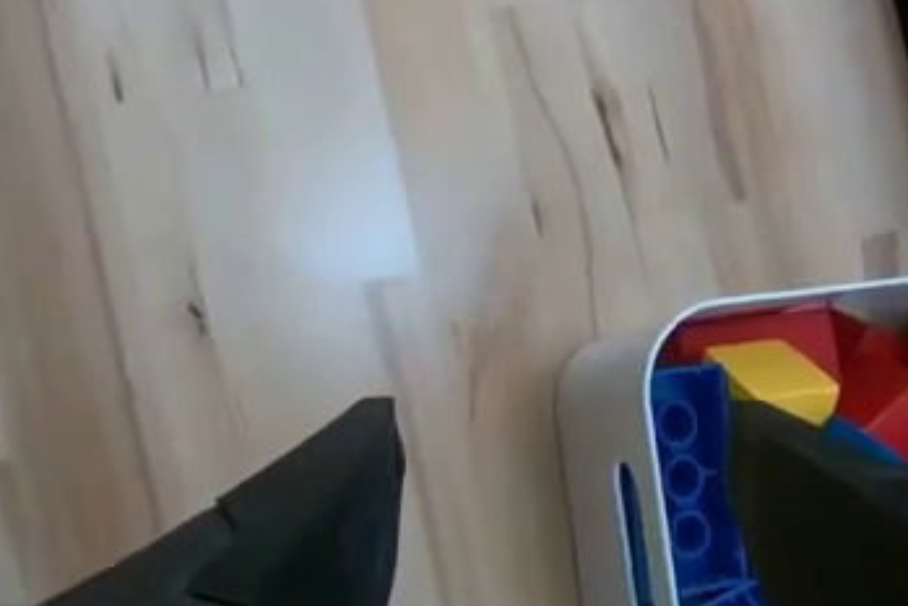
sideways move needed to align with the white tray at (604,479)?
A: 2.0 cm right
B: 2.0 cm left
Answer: A
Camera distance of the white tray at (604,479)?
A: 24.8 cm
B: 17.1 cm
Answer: A
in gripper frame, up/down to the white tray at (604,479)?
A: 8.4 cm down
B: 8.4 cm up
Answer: A
